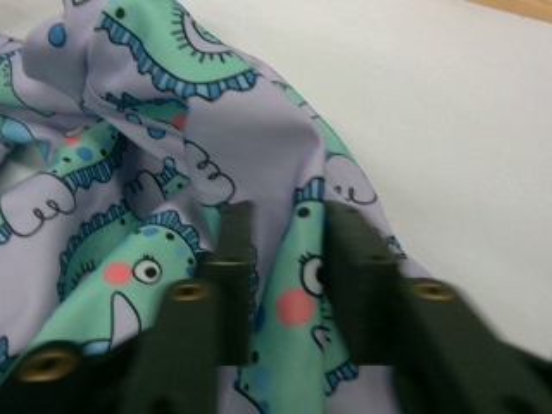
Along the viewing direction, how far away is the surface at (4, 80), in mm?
159
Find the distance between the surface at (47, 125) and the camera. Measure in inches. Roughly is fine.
6
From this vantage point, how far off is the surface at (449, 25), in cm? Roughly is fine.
27
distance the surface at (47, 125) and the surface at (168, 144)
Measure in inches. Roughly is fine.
3
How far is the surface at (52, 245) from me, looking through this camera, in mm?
112
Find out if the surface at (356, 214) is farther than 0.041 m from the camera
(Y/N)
Y
